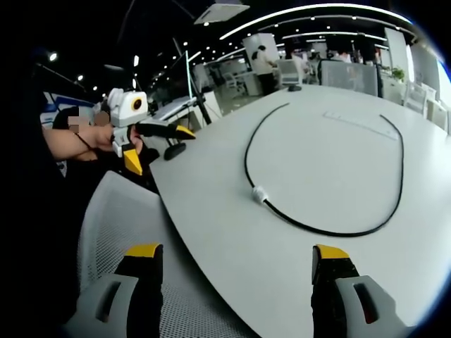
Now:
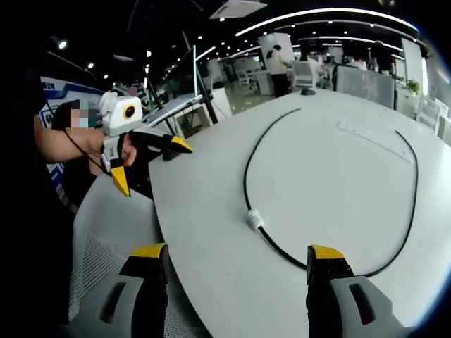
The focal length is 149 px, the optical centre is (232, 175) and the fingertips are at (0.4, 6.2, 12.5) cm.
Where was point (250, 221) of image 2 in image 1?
[256, 196]
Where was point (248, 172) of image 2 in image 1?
[248, 158]
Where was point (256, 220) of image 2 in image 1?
[261, 195]
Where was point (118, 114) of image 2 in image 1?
[126, 106]
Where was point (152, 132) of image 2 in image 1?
[157, 122]
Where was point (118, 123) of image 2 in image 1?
[126, 115]
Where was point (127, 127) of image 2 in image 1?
[134, 119]
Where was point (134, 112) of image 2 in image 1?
[141, 104]
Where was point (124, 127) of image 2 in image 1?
[132, 118]
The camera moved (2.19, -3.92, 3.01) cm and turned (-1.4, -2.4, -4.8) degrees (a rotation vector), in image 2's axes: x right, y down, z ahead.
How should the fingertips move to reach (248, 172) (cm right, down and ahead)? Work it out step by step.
Same point in image 1: (248, 158)
Lens distortion: small
Without the rotation = (248, 158) rotated by (1.4, 2.4, 4.8) degrees = (256, 156)
Parallax in y = 156 - 172 = -16 px
Pixels from centre = 156 - 175 = -19 px
Depth = (focal length * move down - pixels from centre * move ahead) / parallax = (149 * (-3.92) - (-19) * 3.01) / (-16) = (-584.08 - (-57.19)) / (-16) = -526.89 / (-16) = 32.9 cm
Right of the camera ≈ 3.6 cm
Down from the camera ≈ -0.5 cm
Offset = (right, down, depth) - fingertips = (3.6, -0.5, 32.9) - (0.4, 6.2, 12.5) = (3.2, -6.7, 20.4) cm
Between the fingers? no
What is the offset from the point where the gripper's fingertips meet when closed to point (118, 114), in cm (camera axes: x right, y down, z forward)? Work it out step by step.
Same point in image 1: (126, 106)
Lens distortion: too large to triangulate
Estimated depth ≈ 17.6 cm
Right of the camera ≈ -18.7 cm
Down from the camera ≈ -10.0 cm
Offset = (right, down, depth) - fingertips = (-18.7, -10.0, 17.6) - (0.4, 6.2, 12.5) = (-19.1, -16.2, 5.1) cm
Between the fingers? no
